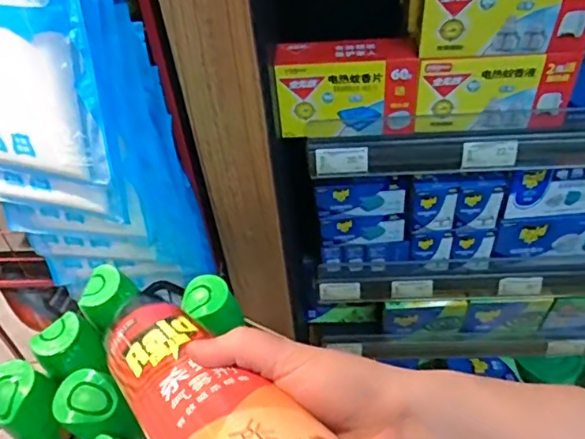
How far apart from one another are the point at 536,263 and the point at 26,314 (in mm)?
906

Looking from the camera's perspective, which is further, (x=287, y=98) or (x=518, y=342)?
(x=518, y=342)

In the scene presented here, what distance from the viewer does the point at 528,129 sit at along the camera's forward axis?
67.0cm

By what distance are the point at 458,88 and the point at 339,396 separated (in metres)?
0.48

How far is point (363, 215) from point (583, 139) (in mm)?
306

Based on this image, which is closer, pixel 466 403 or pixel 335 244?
pixel 466 403

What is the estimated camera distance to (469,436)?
0.24 metres

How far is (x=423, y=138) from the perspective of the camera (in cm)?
69.6

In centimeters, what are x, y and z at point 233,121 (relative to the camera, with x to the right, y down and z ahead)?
(-6.4, -10.6, 57.7)

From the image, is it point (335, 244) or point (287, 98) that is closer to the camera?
point (287, 98)

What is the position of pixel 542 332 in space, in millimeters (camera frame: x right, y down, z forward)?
(475, 214, 1021)

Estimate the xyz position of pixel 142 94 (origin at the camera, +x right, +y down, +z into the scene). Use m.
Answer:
(-0.148, -0.123, 0.529)

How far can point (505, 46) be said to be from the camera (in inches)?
23.41

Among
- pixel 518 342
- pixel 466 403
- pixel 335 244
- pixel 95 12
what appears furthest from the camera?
pixel 518 342

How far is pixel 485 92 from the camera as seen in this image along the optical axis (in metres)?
0.64

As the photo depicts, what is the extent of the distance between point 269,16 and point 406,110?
23.3 centimetres

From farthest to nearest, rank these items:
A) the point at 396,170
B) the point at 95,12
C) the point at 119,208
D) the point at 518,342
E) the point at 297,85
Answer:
the point at 518,342, the point at 396,170, the point at 297,85, the point at 119,208, the point at 95,12

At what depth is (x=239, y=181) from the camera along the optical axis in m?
0.64

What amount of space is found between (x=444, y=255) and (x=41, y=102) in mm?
629

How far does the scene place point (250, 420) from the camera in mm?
220

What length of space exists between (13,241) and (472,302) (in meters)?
0.74

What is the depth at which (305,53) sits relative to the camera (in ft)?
2.13

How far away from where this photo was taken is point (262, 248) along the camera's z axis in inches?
28.91
